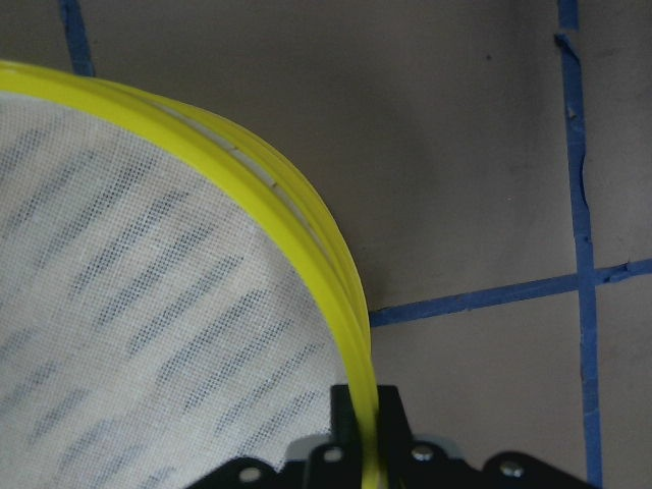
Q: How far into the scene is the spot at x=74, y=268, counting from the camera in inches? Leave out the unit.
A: 6.6
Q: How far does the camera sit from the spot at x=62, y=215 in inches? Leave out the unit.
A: 6.4
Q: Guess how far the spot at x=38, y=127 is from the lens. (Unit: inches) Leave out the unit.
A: 6.0
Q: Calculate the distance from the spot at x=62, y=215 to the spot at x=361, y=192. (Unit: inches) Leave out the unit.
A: 5.5
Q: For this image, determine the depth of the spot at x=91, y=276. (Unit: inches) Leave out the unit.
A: 6.6
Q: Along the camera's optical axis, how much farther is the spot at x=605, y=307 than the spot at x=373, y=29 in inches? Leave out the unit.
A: 1.5
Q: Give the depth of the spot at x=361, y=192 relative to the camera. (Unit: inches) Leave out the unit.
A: 9.9
